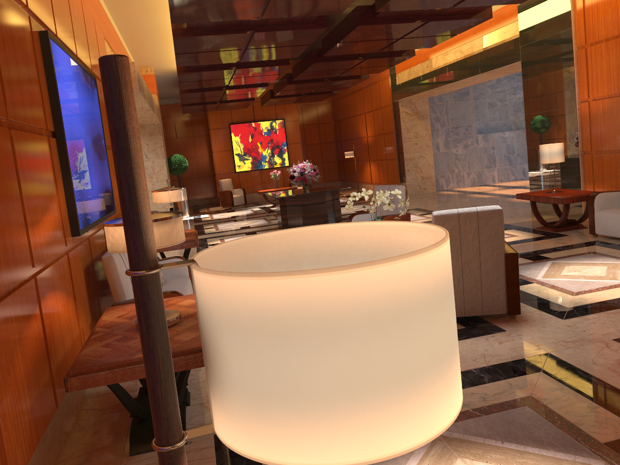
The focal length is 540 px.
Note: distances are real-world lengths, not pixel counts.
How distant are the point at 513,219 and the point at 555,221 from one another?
1287mm

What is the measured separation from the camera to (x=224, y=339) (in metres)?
0.54

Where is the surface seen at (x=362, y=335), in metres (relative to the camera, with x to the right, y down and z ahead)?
(0.05, 0.11, 0.49)

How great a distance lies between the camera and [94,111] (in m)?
5.32

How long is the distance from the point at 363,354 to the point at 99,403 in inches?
146

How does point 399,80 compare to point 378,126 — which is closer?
point 399,80

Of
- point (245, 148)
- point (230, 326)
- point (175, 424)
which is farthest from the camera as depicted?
point (245, 148)

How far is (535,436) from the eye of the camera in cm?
270

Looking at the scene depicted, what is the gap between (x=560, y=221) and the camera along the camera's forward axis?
7.72 m

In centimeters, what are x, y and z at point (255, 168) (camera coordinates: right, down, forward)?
(-194, -154, 1923)

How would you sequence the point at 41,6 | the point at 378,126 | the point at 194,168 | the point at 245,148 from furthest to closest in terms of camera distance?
the point at 194,168
the point at 245,148
the point at 378,126
the point at 41,6

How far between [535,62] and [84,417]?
868 centimetres

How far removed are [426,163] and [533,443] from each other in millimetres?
13464

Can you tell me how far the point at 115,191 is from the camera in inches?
253

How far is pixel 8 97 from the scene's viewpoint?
113 inches

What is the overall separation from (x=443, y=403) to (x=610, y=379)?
3245mm

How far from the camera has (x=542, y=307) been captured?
462 centimetres

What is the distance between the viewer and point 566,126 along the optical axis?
8625 millimetres

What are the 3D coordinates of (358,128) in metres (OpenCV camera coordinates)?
(1.71, -2.95, 19.09)

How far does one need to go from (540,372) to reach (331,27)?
31.6 feet

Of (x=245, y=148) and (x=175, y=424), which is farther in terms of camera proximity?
(x=245, y=148)

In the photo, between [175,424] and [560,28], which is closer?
[175,424]

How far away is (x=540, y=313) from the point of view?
14.7 feet
